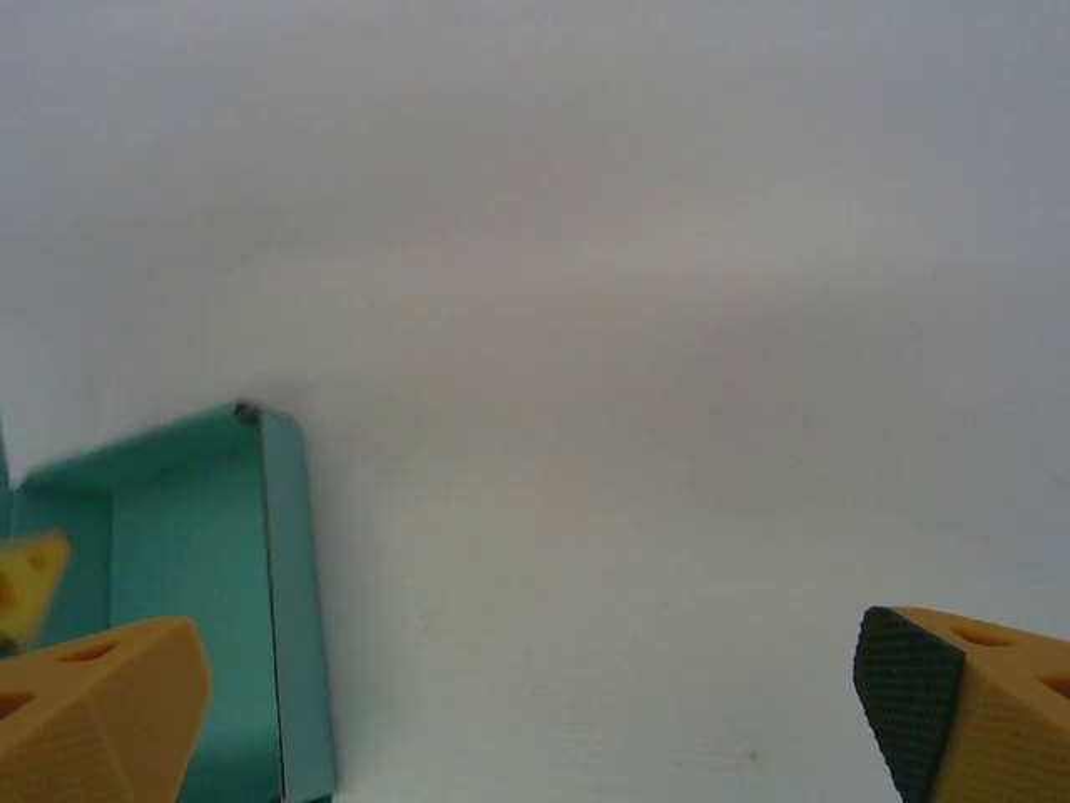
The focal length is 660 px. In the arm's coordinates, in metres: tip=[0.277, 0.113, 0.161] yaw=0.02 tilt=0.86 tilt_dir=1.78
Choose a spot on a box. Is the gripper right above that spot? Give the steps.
Box: at (184, 586)
Going straight down, the gripper lands at: (635, 659)
Offset right in the picture ≈ -0.182 m
Offset up in the picture ≈ 0.028 m
Picture right, in the arm's axes = (cos(yaw), sin(yaw)) = (cos(0.02), sin(0.02)) = (1.000, 0.020)
Picture up, in the arm's axes = (-sin(yaw), cos(yaw)) = (-0.020, 1.000)
Move = offset right × picture right + offset up × picture up = -0.182 × (1.000, 0.020) + 0.028 × (-0.020, 1.000) = (-0.183, 0.024) m
Target = tip + move = (0.277, 0.113) + (-0.183, 0.024) = (0.094, 0.137) m
Distance to move = √((-0.183)² + 0.024²) = 0.185 m
Lined up (within 0.02 m)? 0.185 ≥ 0.02, so no
